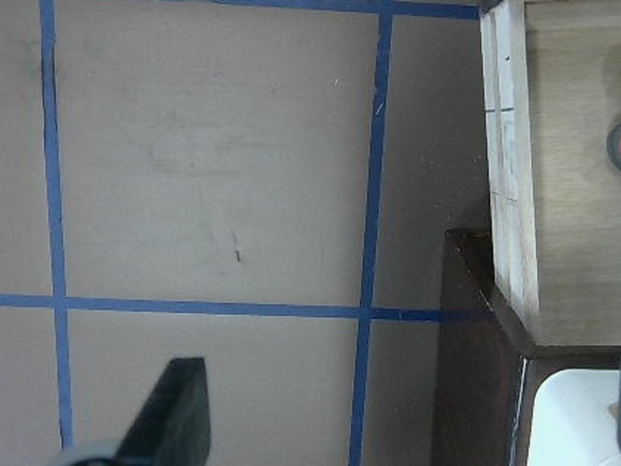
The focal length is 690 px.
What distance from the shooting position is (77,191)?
20.78 inches

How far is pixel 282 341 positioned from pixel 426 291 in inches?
4.79

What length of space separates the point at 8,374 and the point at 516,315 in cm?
41.1

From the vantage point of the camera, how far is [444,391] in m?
0.52

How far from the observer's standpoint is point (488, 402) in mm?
389

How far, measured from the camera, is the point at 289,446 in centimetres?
58.6

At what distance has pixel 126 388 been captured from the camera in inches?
22.61

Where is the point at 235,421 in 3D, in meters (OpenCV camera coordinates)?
(-0.061, 0.154, 0.580)

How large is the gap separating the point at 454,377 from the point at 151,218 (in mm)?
253

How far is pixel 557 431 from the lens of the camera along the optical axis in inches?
12.02

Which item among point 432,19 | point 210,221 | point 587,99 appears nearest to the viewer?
point 587,99

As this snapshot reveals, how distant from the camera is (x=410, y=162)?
0.51 meters

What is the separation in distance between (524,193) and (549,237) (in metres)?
0.06

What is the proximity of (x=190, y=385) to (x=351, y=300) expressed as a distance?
16.37 inches

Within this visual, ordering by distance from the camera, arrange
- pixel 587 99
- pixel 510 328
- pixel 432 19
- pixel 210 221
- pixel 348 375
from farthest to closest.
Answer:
pixel 348 375, pixel 210 221, pixel 432 19, pixel 587 99, pixel 510 328

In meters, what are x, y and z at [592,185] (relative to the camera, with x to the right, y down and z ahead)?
(0.168, -0.028, 0.396)

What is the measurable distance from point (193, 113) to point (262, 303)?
0.16 m

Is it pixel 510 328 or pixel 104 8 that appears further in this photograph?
pixel 104 8

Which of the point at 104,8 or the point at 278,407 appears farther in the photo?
the point at 278,407

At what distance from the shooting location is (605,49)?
0.39m

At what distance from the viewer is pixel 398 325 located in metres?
0.55

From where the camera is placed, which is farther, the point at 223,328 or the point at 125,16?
the point at 223,328

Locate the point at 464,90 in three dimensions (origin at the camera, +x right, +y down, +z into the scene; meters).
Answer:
(0.114, -0.105, 0.496)
